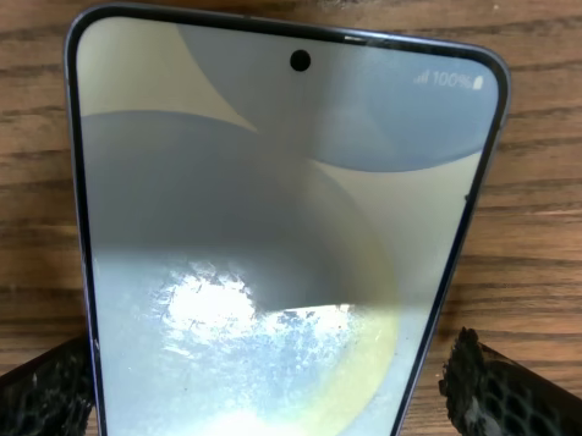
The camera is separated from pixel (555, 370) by 11.1 cm.
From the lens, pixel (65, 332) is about 8.9 cm away.
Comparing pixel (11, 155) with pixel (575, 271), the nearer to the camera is pixel (11, 155).
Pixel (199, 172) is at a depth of 7.5 cm.
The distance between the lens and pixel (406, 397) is 10.3 cm.
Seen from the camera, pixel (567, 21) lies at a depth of 7.3 cm.
